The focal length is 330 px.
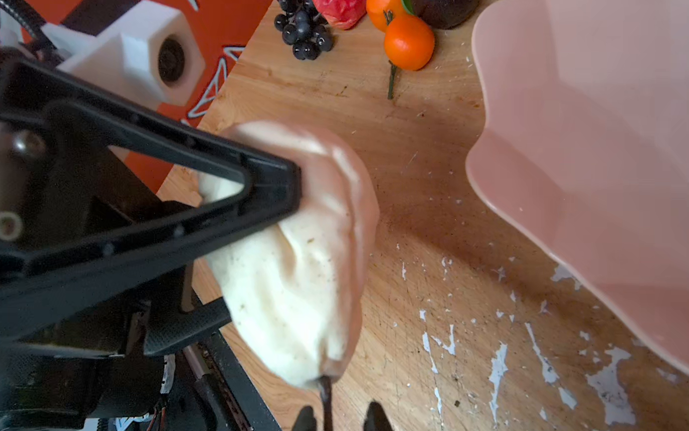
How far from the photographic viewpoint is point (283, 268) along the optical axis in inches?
3.72

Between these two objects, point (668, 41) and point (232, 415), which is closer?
point (668, 41)

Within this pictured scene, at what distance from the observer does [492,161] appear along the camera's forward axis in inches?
6.47

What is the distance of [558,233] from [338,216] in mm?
108

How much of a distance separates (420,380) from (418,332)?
27 millimetres

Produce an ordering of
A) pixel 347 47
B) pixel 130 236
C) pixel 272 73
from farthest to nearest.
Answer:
1. pixel 272 73
2. pixel 347 47
3. pixel 130 236

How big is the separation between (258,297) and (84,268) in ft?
0.136

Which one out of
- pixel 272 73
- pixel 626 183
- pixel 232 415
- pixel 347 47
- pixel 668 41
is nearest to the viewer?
pixel 626 183

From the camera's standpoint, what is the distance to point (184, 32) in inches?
6.35

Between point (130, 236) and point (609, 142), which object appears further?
point (609, 142)

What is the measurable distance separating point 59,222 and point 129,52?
0.299 ft

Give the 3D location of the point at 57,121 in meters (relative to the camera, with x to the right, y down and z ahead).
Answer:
(-0.075, -0.023, 0.087)

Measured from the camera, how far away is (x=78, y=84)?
0.295 feet

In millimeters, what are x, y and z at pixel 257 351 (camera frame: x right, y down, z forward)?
(-26, 37, 97)

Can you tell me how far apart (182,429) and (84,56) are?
0.944 feet

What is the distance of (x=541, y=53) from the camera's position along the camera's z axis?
0.632 ft

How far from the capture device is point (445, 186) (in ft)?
0.804

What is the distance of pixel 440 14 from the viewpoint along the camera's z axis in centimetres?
27.3

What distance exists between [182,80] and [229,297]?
12.3 centimetres

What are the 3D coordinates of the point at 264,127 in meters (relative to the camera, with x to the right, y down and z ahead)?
(-0.026, -0.026, 0.109)

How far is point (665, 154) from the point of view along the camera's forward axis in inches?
6.74

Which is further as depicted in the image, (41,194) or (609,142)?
(609,142)

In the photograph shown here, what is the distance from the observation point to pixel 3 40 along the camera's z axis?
40.6 cm
